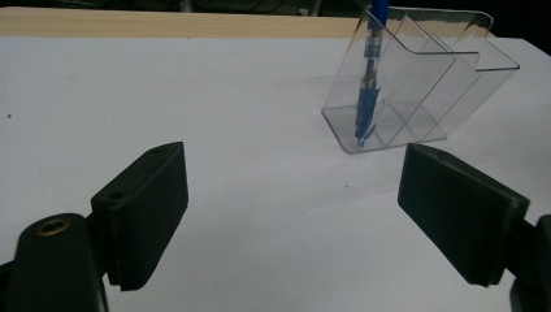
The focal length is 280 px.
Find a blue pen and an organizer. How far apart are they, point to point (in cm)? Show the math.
Blue pen: pixel (376, 29), depth ≈ 19.3 cm
Organizer: pixel (442, 68), depth ≈ 19.1 cm
Difference in the image plane ≈ 5.2 cm
Depth difference = 19.3 − 19.1 = 0.2 cm
Total distance = √(difference in the image plane² + depth difference²) = √(5.2² + 0.2²) = 5.2 cm
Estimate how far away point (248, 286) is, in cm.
16.6
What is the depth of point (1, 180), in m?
0.177
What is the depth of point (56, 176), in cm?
18.6
